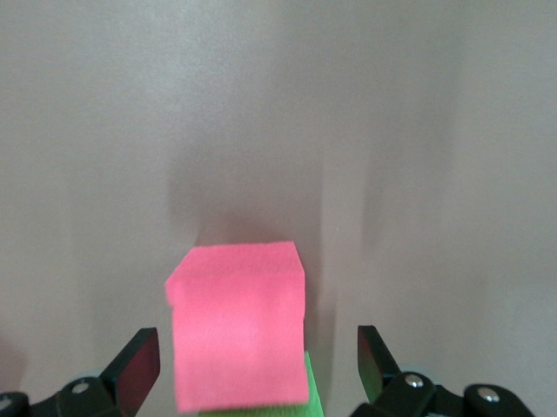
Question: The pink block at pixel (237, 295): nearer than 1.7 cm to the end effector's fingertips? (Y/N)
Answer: N

